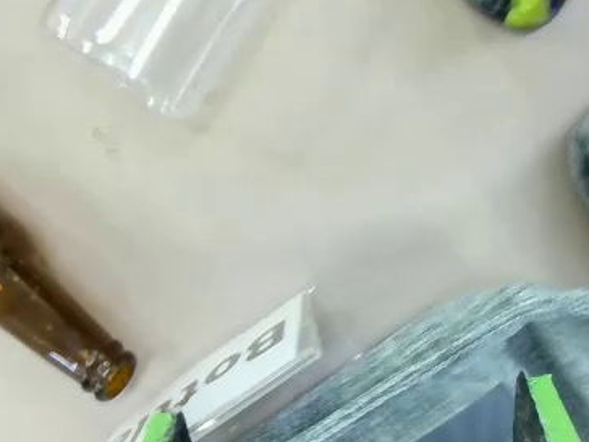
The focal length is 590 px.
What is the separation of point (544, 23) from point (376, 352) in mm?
167

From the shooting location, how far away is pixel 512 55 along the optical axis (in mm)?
248

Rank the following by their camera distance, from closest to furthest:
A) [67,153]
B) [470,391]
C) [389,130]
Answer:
[470,391]
[389,130]
[67,153]

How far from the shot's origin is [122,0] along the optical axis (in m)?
0.295

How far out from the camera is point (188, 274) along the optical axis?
0.264 m

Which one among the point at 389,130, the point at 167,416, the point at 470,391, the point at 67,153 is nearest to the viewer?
the point at 167,416

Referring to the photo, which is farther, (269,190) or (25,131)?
(25,131)

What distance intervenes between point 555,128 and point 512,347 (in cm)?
9.8

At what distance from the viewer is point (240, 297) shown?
0.258 meters

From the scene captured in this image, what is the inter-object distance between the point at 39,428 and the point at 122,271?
0.314 ft

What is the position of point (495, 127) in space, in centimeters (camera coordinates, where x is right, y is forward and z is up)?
(8.8, 24.5, 4.2)

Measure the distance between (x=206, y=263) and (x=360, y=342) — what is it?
3.05 inches

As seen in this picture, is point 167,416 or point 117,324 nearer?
point 167,416

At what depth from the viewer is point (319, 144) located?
26.0 centimetres

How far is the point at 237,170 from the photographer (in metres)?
0.267

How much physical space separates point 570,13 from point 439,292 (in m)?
0.146

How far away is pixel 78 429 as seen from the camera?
265mm

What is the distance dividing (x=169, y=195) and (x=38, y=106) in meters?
0.099

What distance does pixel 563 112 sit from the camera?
0.240 meters

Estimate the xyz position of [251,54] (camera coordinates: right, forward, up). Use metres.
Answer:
(-0.021, 0.274, 0.080)

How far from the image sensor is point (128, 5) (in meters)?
0.293

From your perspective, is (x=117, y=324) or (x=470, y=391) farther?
(x=117, y=324)

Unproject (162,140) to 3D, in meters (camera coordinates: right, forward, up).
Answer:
(-0.064, 0.277, 0.039)
